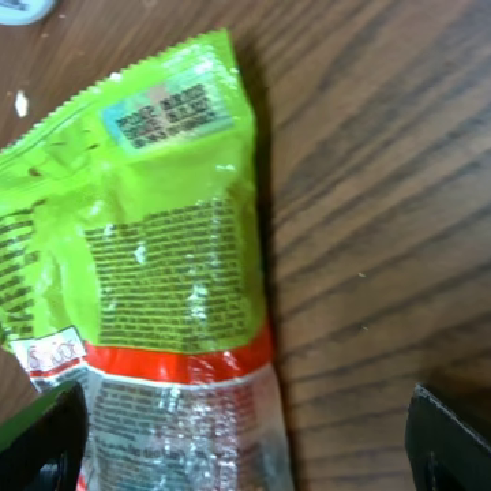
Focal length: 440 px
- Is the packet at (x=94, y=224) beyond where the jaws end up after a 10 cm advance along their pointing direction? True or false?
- false
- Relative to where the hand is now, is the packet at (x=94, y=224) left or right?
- left
